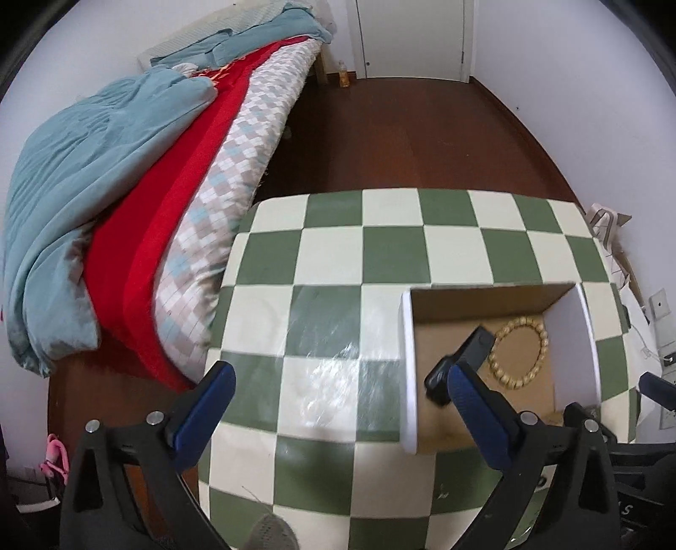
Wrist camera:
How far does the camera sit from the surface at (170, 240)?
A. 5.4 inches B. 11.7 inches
B

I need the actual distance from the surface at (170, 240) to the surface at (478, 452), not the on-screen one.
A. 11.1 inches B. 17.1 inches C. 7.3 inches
B

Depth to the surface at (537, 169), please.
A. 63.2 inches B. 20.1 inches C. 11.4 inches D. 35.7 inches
D

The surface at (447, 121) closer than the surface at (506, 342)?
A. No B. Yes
A

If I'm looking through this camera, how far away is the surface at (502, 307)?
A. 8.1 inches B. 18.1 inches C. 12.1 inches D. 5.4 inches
A

